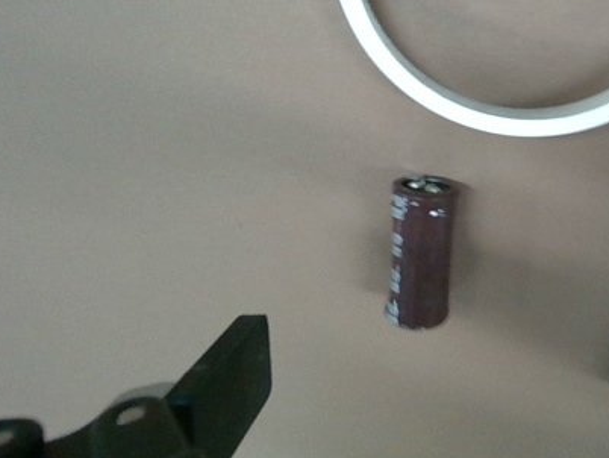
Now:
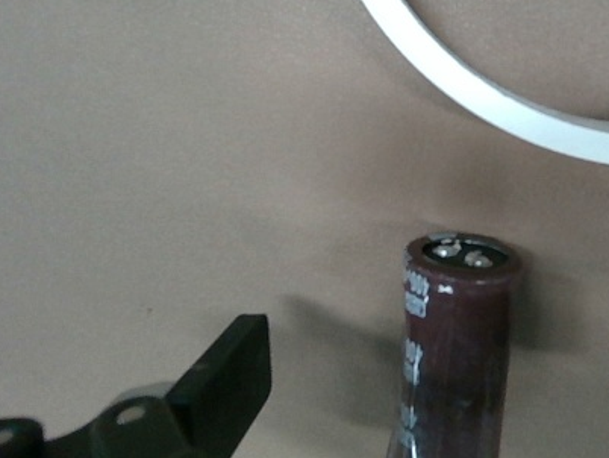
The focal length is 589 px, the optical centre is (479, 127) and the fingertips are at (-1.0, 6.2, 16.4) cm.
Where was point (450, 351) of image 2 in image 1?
[417, 238]
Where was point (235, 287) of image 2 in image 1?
[292, 210]
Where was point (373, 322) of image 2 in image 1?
[373, 222]
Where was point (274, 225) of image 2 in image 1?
[314, 172]
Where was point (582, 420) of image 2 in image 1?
[500, 282]
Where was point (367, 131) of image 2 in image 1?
[368, 115]
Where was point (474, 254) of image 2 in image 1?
[432, 185]
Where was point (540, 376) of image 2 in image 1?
[471, 251]
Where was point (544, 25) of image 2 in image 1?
[472, 51]
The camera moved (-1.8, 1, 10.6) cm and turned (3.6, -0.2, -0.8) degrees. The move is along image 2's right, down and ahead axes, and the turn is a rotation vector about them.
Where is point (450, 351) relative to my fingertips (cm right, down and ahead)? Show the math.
In image 1: (417, 238)
Lens distortion: small
Without the rotation = (417, 238) rotated by (-3.6, 0.2, 0.8) degrees = (416, 276)
Shift in y = 276 − 351 = -75 px
Pixels from centre = 276 − 127 = 149 px
Depth = (focal length × move down − pixels from centre × move ahead) ÷ shift = (589 × 1 − 149 × 10.6) ÷ (-75) = (589 − 1579.4) ÷ (-75) = -990.4 ÷ (-75) = 13.2 cm
Right of the camera = (x − centre x) × depth ÷ focal length = (450 − 479) × 13.2 ÷ 589 = -0.6 cm
Down from the camera = (y − centre y) × depth ÷ focal length = (351 − 127) × 13.2 ÷ 589 = 5.0 cm
Offset = (right, down, depth) − fingertips = (-0.6, 5.0, 13.2) − (-1.0, 6.2, 16.4) = (0.4, -1.2, -3.2) cm
If I closed now, would that point be between the fingertips? maybe
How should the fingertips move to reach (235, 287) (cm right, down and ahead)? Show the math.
In image 1: (292, 210)
Lens distortion: small
Without the rotation = (292, 210) rotated by (-3.6, 0.2, 0.8) degrees = (291, 245)
Shift in x = 291 − 235 = 56 px
Pixels from centre = 291 − 479 = -188 px
Depth = (focal length × move right − pixels from centre × move ahead) ÷ shift = (589 × (-1.8) − (-188) × 10.6) ÷ 56 = (-1060.2 − (-1992.8)) ÷ 56 = 932.6 ÷ 56 = 16.7 cm
Right of the camera = (x − centre x) × depth ÷ focal length = (235 − 479) × 16.7 ÷ 589 = -6.9 cm
Down from the camera = (y − centre y) × depth ÷ focal length = (287 − 127) × 16.7 ÷ 589 = 4.5 cm
Offset = (right, down, depth) − fingertips = (-6.9, 4.5, 16.7) − (-1.0, 6.2, 16.4) = (-5.9, -1.7, 0.3) cm
If I closed now, would that point be between the fingertips? no
